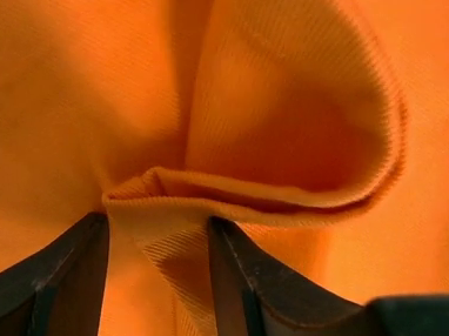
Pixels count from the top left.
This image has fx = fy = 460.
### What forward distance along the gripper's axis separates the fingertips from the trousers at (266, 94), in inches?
Roughly 0.8 inches

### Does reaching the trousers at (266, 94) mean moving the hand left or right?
Right

